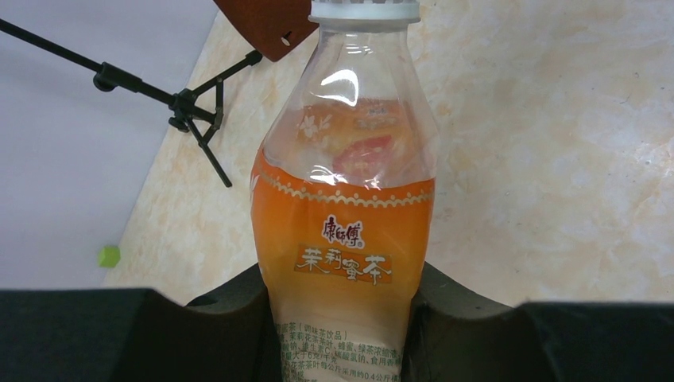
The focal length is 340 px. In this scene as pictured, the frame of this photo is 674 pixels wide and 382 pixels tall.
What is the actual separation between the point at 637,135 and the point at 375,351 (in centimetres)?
21.9

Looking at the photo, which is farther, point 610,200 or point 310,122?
point 610,200

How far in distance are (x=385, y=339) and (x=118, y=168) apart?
0.632m

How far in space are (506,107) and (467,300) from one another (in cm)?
21.9

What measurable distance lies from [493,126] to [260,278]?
8.84 inches

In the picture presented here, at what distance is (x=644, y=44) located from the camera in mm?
211

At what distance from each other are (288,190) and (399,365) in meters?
0.050

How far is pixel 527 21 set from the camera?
0.851ft

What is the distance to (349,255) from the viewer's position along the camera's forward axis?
0.078 m

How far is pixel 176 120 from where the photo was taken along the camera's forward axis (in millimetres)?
444

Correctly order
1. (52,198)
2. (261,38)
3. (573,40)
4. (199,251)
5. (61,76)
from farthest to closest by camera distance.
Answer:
(52,198) → (61,76) → (199,251) → (261,38) → (573,40)

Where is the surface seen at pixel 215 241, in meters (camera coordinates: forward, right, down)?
(0.432, -0.160, 0.064)

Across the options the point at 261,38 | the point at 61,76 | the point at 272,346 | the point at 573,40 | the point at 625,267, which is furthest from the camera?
the point at 61,76

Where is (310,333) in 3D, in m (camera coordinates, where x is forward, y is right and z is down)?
(0.083, -0.008, 0.035)

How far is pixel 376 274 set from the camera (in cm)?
7.8

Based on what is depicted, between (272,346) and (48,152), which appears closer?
(272,346)

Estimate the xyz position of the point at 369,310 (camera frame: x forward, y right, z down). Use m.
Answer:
(0.079, 0.006, 0.028)

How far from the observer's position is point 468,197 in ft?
0.831

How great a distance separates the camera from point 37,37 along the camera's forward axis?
32.8 centimetres

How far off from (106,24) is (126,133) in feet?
0.537

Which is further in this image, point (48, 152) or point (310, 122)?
point (48, 152)

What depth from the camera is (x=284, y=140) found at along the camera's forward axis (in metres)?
0.087

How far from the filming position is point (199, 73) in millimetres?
586
